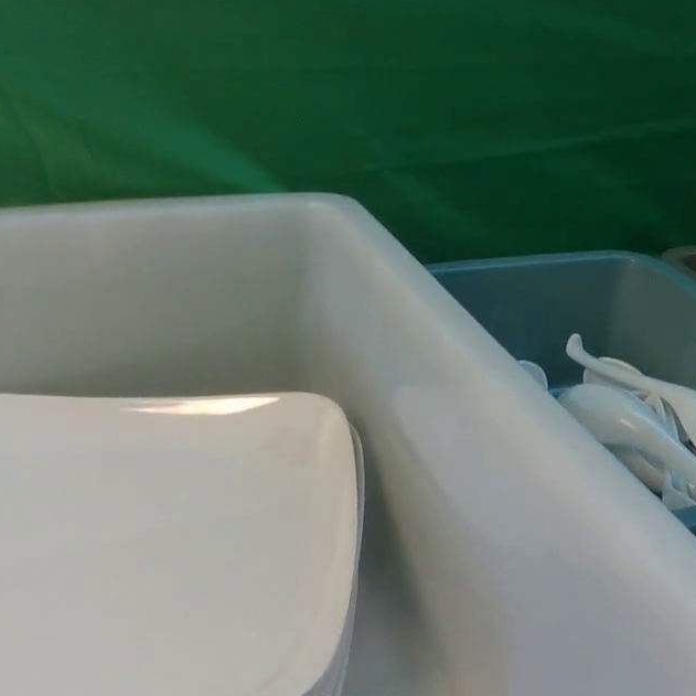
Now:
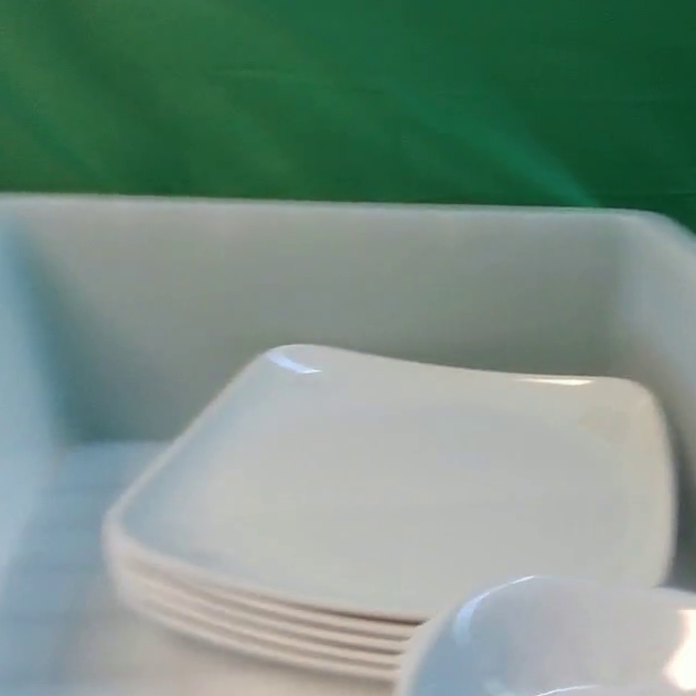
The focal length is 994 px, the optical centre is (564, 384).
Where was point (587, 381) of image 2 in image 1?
[269, 399]
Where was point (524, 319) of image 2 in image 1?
[196, 326]
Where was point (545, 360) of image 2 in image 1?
[228, 367]
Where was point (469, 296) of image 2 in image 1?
[125, 308]
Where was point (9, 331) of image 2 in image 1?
out of view
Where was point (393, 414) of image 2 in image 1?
[40, 461]
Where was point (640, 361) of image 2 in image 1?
[332, 362]
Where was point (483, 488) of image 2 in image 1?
[150, 543]
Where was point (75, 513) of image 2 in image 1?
out of view
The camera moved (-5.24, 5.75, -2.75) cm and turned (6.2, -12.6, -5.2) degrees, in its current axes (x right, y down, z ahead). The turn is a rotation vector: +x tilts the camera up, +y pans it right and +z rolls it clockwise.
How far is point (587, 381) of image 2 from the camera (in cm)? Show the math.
Match in image 1: (269, 399)
Lens distortion: small
Without the rotation = (269, 399) rotated by (-6.2, 12.6, 5.2) degrees = (490, 488)
Shift in y = 488 - 381 = 107 px
Pixels from centre = 488 - 384 = 104 px
Depth = (focal length · move down - pixels from centre · move ahead) / shift = (994 · 5.75 - 104 · (-2.75)) / 107 = (5715.5 - (-286)) / 107 = 6001.5 / 107 = 56.1 cm
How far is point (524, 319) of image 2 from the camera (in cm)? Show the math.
Match in image 1: (196, 326)
Lens distortion: small
Without the rotation = (196, 326) rotated by (-6.2, 12.6, 5.2) degrees = (431, 412)
Shift in x = 431 - 524 = -93 px
Pixels from centre = 431 - 564 = -133 px
Depth = (focal length · move right - pixels from centre · move ahead) / shift = (994 · (-5.24) - (-133) · (-2.75)) / (-93) = (-5208.56 - 365.75) / (-93) = -5574.31 / (-93) = 59.9 cm
